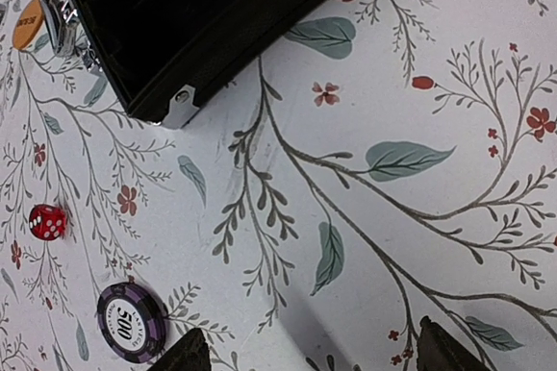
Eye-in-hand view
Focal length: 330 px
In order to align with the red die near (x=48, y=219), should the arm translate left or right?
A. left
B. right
A
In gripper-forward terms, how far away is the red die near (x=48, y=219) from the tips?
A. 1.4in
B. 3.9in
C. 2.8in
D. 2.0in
D
